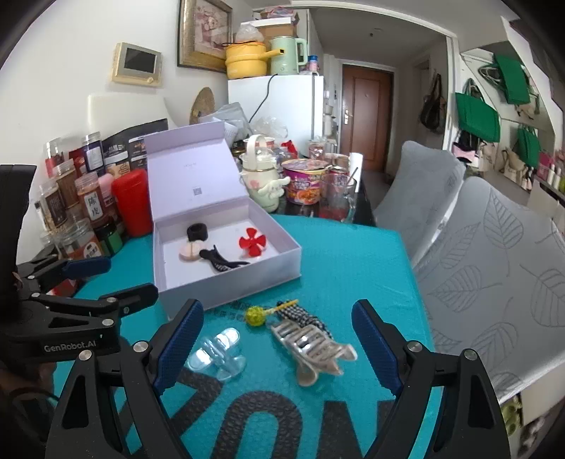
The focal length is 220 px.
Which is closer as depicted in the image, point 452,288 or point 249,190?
point 452,288

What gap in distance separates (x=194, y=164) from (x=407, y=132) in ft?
10.602

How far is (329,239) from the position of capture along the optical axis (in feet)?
1.395

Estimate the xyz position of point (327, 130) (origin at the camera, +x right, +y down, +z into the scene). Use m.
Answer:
(0.405, -0.900, 1.574)

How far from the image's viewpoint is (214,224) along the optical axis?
1.551 ft

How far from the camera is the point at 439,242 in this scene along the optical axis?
0.408m

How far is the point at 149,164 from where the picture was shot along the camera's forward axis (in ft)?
1.503

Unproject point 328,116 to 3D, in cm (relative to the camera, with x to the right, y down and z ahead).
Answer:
(42.0, -102.3, 154.9)

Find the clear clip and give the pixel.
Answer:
(217, 350)

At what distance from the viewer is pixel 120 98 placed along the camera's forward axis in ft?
1.470

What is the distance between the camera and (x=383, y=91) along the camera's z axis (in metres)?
2.750

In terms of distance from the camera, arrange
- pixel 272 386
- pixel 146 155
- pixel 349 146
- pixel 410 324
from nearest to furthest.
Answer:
1. pixel 272 386
2. pixel 410 324
3. pixel 146 155
4. pixel 349 146

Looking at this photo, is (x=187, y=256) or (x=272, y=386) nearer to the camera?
(x=272, y=386)

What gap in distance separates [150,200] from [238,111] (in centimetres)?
43.0

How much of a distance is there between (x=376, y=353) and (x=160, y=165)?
0.565 meters

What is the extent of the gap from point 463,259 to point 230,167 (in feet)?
1.882

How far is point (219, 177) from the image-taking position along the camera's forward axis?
483mm

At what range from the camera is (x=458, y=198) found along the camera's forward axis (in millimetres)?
358
